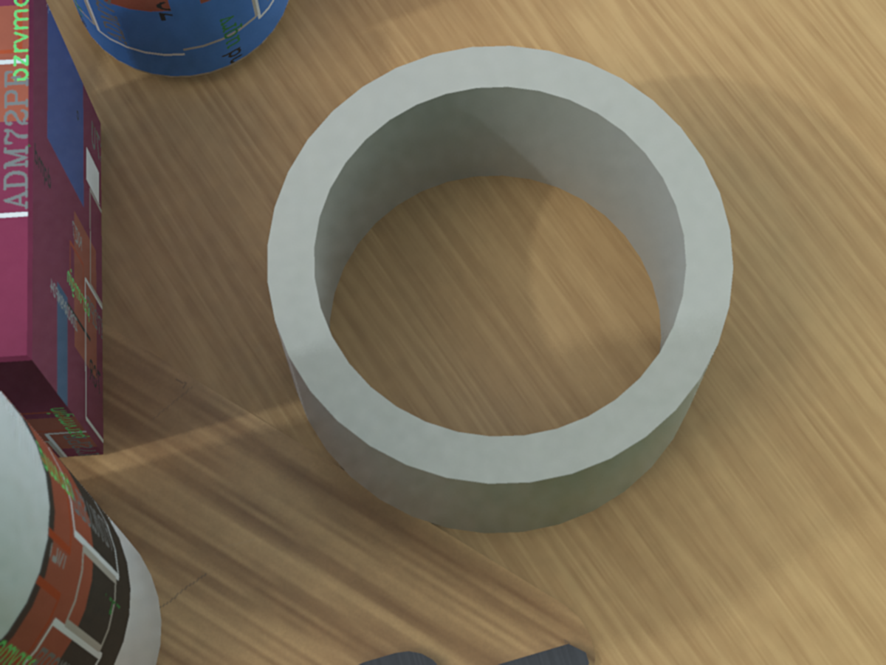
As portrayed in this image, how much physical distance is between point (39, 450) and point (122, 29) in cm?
15.1

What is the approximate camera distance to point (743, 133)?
43.4 cm

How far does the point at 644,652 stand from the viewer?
0.397m

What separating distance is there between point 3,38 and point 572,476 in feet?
0.466

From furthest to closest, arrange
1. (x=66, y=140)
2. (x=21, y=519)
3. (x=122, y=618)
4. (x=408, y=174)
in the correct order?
(x=408, y=174) → (x=66, y=140) → (x=122, y=618) → (x=21, y=519)

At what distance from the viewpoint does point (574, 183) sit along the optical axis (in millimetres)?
423

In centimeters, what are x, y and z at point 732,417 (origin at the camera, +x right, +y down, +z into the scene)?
(6.5, 1.9, 41.3)

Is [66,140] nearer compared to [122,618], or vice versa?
[122,618]

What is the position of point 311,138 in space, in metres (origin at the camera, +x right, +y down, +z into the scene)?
(-0.027, -0.040, 0.382)

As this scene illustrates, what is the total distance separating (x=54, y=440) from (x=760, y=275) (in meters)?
0.164

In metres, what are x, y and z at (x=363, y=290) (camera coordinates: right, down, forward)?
(-0.018, -0.010, 0.423)

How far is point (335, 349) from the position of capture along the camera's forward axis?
1.205ft

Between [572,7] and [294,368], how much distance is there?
0.427 feet

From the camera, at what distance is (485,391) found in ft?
1.361

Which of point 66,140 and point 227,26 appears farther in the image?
point 227,26

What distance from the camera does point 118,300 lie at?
1.385ft

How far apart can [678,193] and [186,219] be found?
12.0cm

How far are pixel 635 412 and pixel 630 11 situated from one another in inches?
4.89

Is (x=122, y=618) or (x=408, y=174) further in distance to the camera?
(x=408, y=174)

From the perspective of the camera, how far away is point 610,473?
1.233ft

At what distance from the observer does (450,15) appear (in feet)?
1.457

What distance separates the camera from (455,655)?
1.300ft

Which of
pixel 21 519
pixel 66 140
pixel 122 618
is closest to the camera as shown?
pixel 21 519
